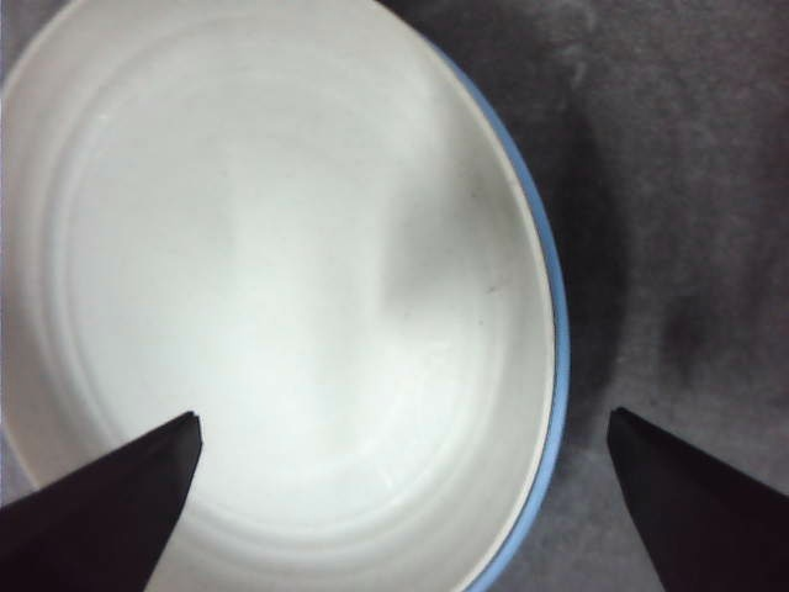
[request] Please report the left/right offset of the white plate at [273, 233] from the gripper. [inches]
[reply] left by 1.8 in
[request] Project the fingertip-to-white plate at [273, 233] vector onto the approach axis: how long is it? [inches]
[reply] 3.1 in
